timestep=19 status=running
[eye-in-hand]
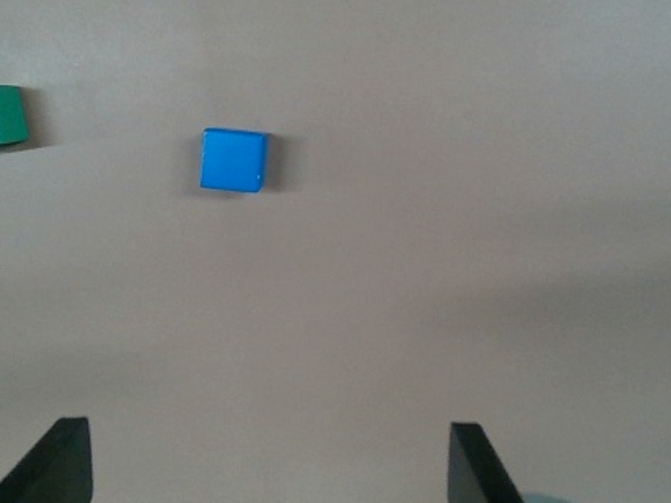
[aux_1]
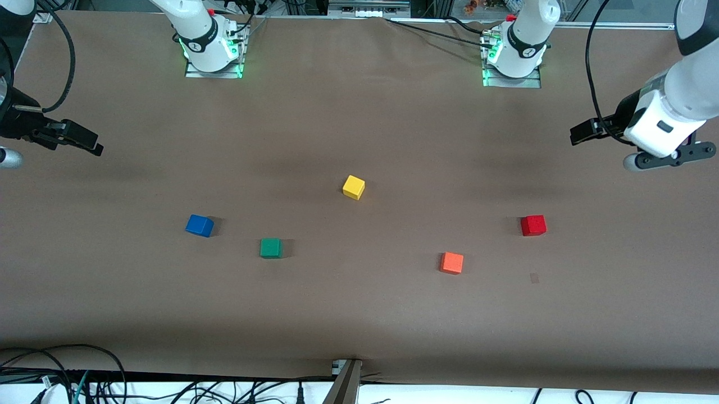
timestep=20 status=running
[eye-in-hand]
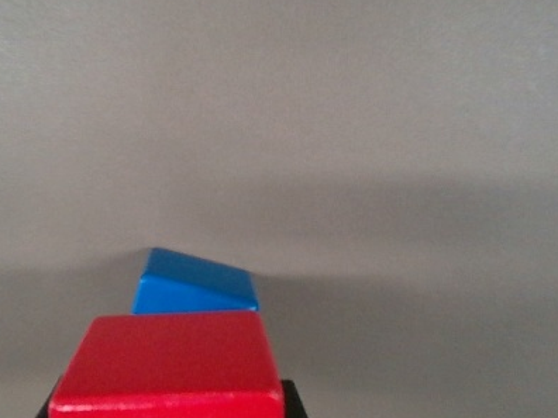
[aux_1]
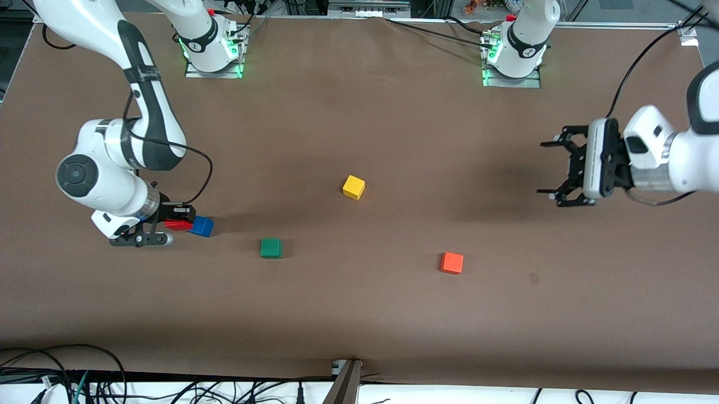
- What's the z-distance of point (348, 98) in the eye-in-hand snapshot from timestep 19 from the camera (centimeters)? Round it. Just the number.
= 53
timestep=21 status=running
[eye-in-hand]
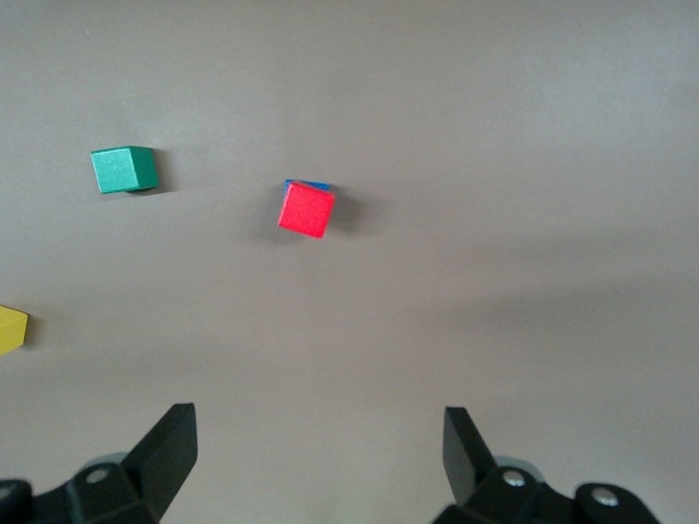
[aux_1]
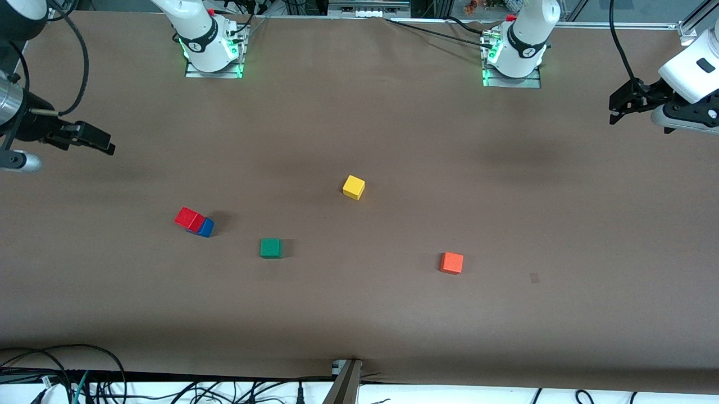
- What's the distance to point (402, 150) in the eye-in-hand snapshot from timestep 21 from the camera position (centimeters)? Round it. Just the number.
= 52
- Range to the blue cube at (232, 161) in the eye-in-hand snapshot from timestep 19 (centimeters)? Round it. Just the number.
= 50
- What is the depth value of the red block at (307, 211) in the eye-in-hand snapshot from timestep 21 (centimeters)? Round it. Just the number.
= 44
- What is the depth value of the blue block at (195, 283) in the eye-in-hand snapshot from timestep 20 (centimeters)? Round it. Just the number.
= 23
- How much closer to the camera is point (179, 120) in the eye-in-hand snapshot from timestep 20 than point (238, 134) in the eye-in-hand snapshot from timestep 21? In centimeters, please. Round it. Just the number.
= 27
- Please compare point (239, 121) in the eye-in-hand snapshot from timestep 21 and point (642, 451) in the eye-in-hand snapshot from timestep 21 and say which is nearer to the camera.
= point (239, 121) in the eye-in-hand snapshot from timestep 21
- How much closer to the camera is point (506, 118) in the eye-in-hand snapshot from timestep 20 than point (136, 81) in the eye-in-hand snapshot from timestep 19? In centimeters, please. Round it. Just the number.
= 26
